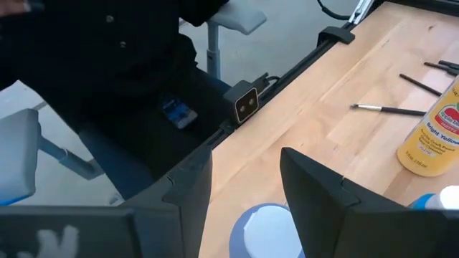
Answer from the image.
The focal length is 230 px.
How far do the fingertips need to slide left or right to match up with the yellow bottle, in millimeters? 196 to the right
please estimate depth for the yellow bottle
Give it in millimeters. 238
